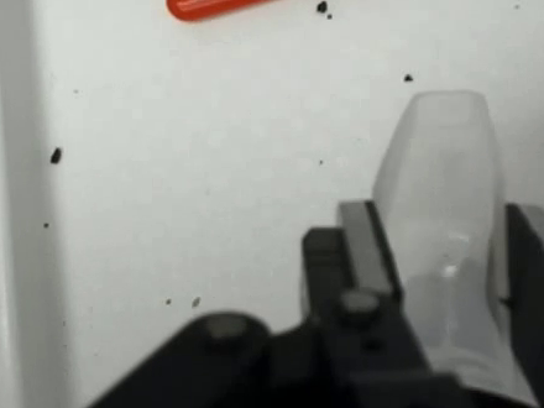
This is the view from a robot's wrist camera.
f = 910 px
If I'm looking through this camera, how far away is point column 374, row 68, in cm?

34.6 cm

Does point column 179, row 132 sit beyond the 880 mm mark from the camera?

No

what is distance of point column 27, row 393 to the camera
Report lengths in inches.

14.3 in

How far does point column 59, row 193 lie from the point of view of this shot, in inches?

15.1 in

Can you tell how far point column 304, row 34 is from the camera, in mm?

355 mm

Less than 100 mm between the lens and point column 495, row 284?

No

